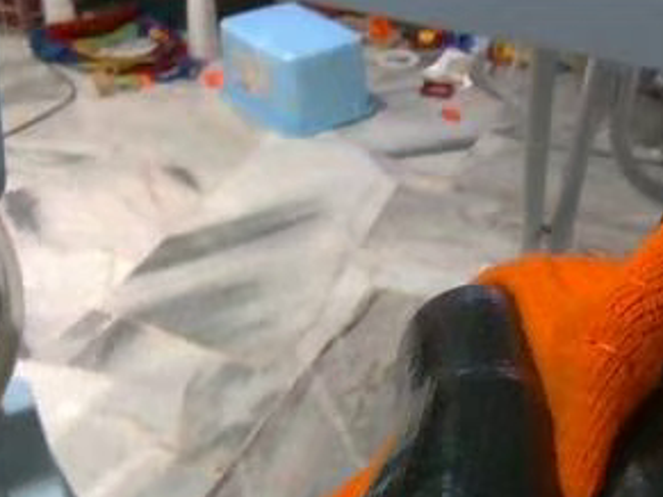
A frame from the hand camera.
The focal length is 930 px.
Can you tell if the spot at 573,39 is closer to the camera than the spot at 616,390? (Y/N)
N
Which one is closer up, the spot at 46,493 or the spot at 609,85?
The spot at 46,493
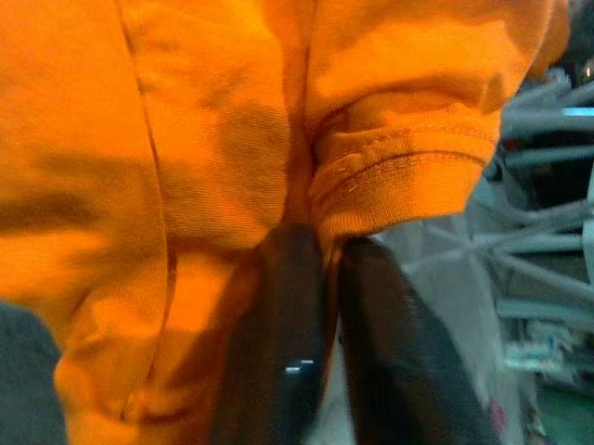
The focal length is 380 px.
Which one is closer up, the spot at 109,293 or the spot at 422,302?
The spot at 422,302
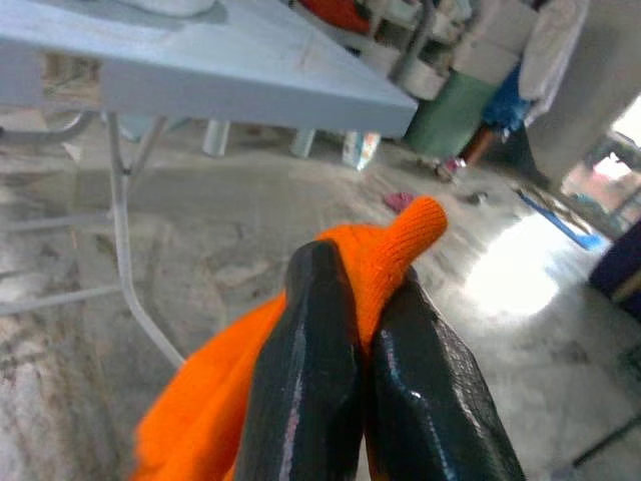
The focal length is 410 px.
Which one is closer up, the orange garment seen at 401,235 or the spot at 284,76?
The orange garment seen at 401,235
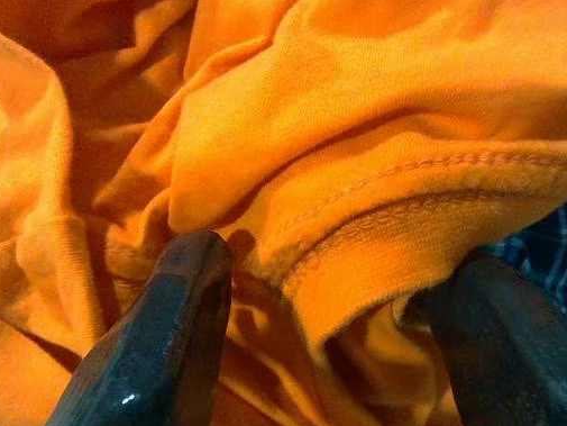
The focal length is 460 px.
Which one is closer up, the spot at 33,128 or the spot at 520,3?
The spot at 520,3
